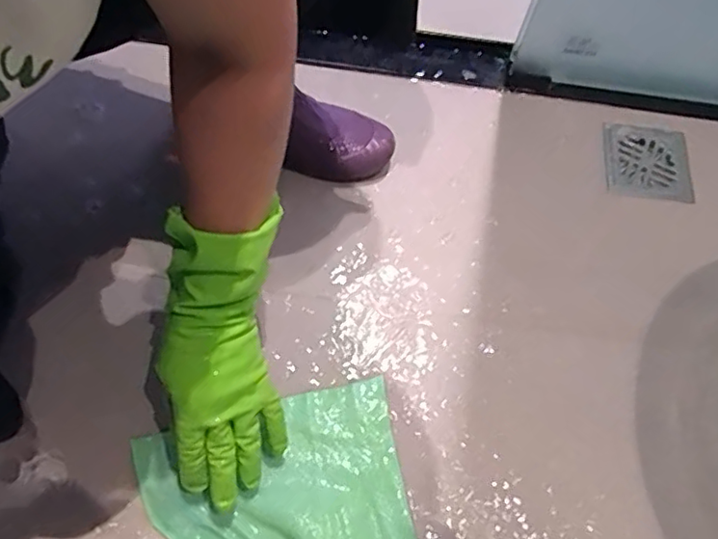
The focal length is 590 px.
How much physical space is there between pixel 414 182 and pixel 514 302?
17.0cm

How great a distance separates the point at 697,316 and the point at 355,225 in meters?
0.360

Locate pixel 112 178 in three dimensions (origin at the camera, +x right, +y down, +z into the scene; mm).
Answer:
(-265, -97, 640)

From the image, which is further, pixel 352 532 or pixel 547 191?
pixel 547 191

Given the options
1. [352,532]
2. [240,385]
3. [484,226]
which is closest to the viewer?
[240,385]

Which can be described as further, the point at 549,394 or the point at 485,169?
the point at 485,169

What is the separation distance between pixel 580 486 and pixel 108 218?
531 mm

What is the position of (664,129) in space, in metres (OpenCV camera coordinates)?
(0.370, -0.169, 0.711)

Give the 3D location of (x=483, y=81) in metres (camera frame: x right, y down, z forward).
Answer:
(0.154, -0.233, 0.731)

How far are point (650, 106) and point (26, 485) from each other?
2.548 feet

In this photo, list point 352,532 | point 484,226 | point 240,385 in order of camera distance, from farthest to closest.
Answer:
point 484,226 → point 352,532 → point 240,385

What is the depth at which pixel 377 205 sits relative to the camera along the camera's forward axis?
2.117 feet

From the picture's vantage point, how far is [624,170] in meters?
0.688

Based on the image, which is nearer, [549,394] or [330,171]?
[549,394]

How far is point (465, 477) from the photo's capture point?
0.536 m

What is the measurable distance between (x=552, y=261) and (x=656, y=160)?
0.645 ft

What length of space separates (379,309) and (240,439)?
194 millimetres

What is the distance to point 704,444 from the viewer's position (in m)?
0.559

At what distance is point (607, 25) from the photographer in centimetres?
66.4

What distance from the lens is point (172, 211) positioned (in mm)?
412

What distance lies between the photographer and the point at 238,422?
47.3cm

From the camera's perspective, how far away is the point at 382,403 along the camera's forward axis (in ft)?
1.847

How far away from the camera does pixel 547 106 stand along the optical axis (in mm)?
714
